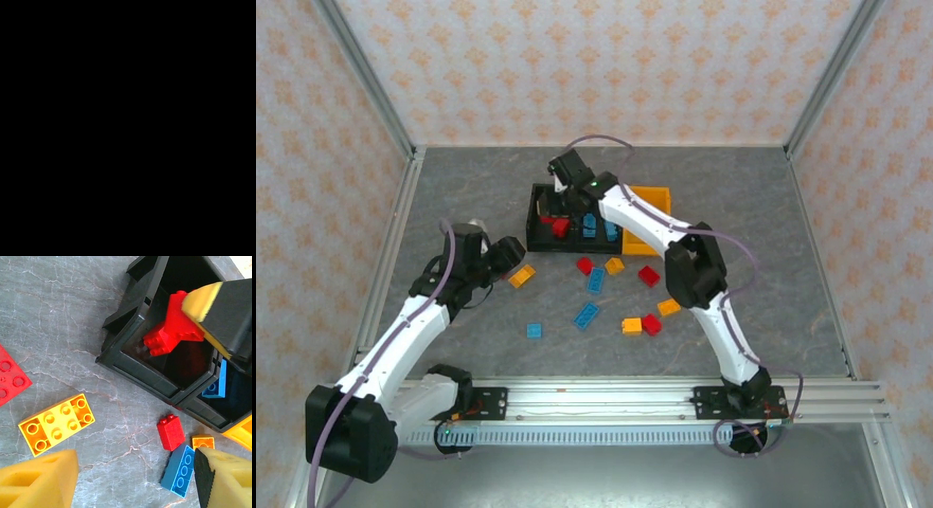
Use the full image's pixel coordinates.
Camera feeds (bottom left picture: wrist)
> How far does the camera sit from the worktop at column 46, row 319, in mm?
209
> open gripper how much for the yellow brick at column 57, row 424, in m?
0.033
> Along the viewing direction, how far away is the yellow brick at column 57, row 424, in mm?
187
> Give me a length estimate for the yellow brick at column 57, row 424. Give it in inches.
2.5
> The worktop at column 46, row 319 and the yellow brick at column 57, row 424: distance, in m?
0.106
